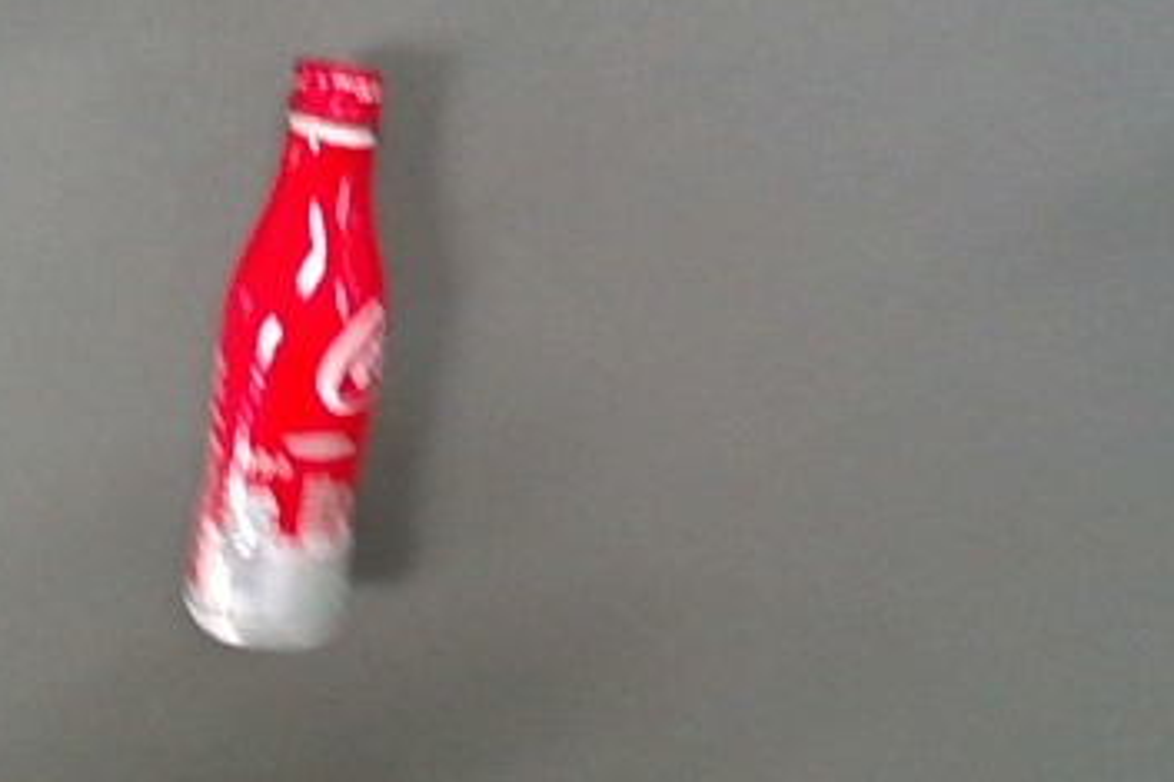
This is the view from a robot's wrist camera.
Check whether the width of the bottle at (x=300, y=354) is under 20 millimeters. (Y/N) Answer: N
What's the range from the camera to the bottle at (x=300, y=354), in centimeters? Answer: Roughly 38.9 centimeters.
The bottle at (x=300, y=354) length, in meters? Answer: It measures roughly 0.188 meters.
